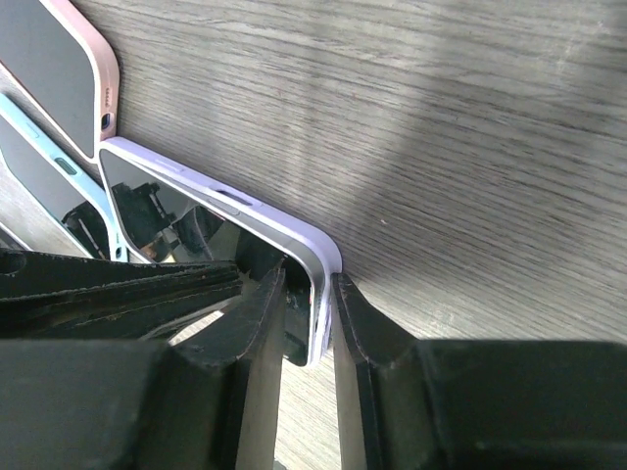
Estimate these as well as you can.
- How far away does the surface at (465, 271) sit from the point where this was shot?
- 4.7 in
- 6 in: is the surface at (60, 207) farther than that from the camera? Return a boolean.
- true
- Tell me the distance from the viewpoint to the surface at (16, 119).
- 10.1 in
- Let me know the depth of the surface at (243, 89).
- 5.5 in
